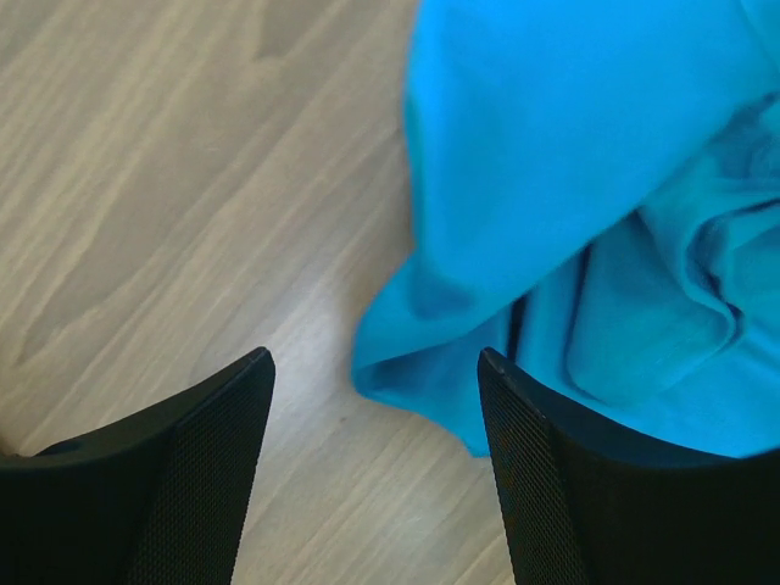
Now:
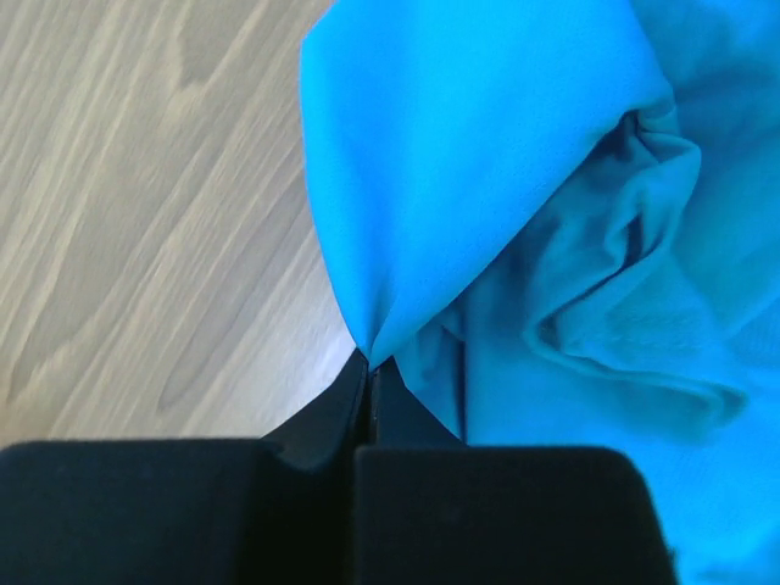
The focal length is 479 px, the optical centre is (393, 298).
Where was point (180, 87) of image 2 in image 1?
[257, 58]
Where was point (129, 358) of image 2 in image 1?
[164, 326]
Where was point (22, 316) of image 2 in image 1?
[48, 274]
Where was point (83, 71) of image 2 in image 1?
[154, 30]
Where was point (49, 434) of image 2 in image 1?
[61, 402]
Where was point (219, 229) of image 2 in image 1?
[280, 202]
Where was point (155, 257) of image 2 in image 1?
[207, 224]
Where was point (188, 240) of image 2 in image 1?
[245, 210]
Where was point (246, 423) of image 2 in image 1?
[284, 400]
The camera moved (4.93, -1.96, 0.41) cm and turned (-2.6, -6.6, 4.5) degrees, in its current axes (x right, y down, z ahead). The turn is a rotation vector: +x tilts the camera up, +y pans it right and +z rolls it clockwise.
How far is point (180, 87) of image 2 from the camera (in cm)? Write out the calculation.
Match in image 1: (257, 58)
Lens distortion: small
Without the rotation = (257, 58) rotated by (2.6, 6.6, -4.5) degrees = (294, 47)
Disparity in x = 294 − 180 = 114 px
Pixels from centre = 294 − 393 = -99 px
Depth = (focal length × move right − pixels from centre × move ahead) ÷ disparity = (479 × 4.93 − (-99) × 0.41) ÷ 114 = (2361.47 − (-40.59)) ÷ 114 = 2402.06 ÷ 114 = 21.1 cm
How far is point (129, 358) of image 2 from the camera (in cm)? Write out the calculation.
Match in image 1: (164, 326)
Lens distortion: small
Without the rotation = (164, 326) rotated by (2.6, 6.6, -4.5) degrees = (231, 318)
Disparity in x = 231 − 129 = 102 px
Pixels from centre = 231 − 393 = -162 px
Depth = (focal length × move right − pixels from centre × move ahead) ÷ disparity = (479 × 4.93 − (-162) × 0.41) ÷ 102 = (2361.47 − (-66.42)) ÷ 102 = 2427.89 ÷ 102 = 23.8 cm
